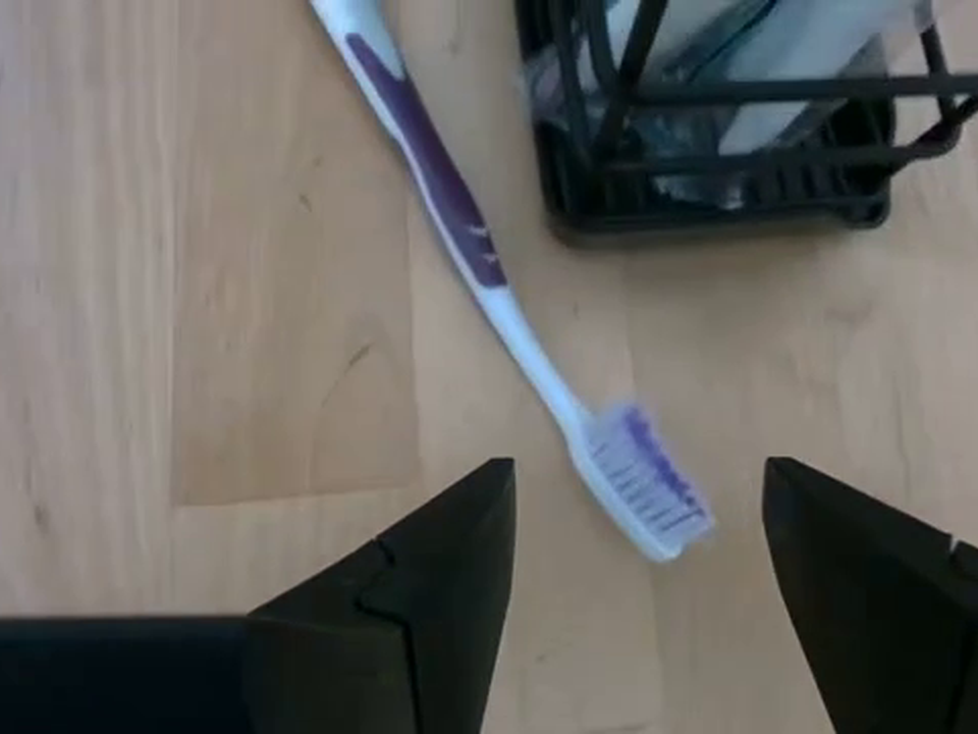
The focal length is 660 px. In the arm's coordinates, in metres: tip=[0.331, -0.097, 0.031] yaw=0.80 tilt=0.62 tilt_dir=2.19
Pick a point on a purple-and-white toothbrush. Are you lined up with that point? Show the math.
Purple-and-white toothbrush: at (502, 306)
Going straight down, the gripper lands at: (612, 490)
Gap right in the picture ≈ -0.023 m
Gap up in the picture ≈ 0.040 m
Picture right, in the arm's axes = (cos(yaw), sin(yaw)) = (cos(0.80), sin(0.80)) = (0.697, 0.717)
Picture up, in the arm's axes = (-sin(yaw), cos(yaw)) = (-0.717, 0.697)
Move = gap right * picture right + gap up * picture up = -0.023 * (0.697, 0.717) + 0.040 * (-0.717, 0.697) = (-0.045, 0.011) m
New position = tip + move = (0.331, -0.097) + (-0.045, 0.011) = (0.286, -0.086) m
Length of the move = sqrt((-0.045)^2 + 0.011^2) = 0.046 m
Lined up (within 0.02 m)? 0.046 >= 0.02, so no
